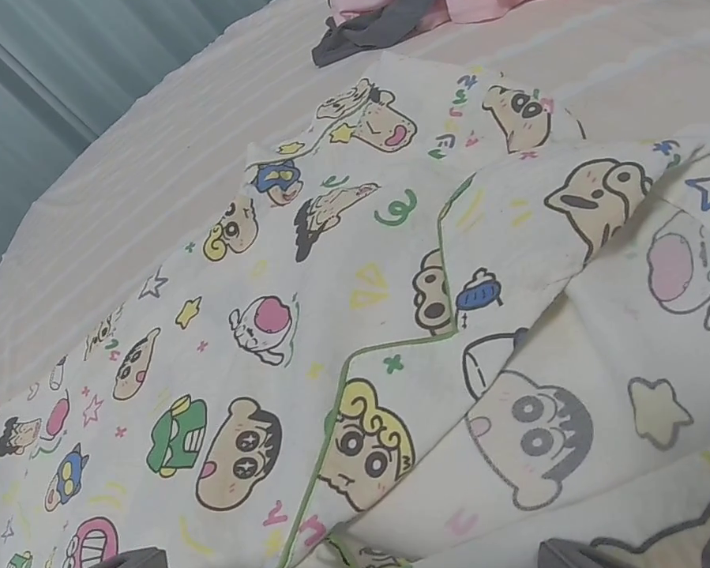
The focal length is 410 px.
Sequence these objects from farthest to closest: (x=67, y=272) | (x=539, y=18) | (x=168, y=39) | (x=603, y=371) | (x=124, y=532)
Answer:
(x=168, y=39) → (x=67, y=272) → (x=539, y=18) → (x=124, y=532) → (x=603, y=371)

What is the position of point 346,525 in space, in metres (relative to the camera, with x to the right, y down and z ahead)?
(-0.003, 0.083, 0.127)

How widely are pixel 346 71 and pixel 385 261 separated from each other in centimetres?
27.4

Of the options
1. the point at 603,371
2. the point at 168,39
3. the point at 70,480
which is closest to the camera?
the point at 603,371

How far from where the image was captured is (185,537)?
0.15 m

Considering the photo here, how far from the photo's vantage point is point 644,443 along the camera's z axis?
9.9 centimetres

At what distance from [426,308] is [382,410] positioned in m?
0.05

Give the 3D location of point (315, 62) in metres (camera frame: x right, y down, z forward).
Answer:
(-0.041, -0.242, 0.427)

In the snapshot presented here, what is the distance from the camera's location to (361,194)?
22.2cm

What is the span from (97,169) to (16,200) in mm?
1074

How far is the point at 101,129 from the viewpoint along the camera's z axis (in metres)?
1.39

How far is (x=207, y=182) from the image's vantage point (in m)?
0.38

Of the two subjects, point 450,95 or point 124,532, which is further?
point 450,95

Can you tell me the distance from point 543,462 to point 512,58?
0.890 feet

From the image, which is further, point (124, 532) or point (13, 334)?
point (13, 334)

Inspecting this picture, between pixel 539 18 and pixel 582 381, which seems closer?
pixel 582 381

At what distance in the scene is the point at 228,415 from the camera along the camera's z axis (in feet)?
0.62

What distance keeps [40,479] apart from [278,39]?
689 mm

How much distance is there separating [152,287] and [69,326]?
0.600 ft

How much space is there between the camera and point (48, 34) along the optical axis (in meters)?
1.11

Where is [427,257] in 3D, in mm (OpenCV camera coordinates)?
(34, -13, 190)

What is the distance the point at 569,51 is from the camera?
245 millimetres

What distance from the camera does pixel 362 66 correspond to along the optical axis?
0.38 meters
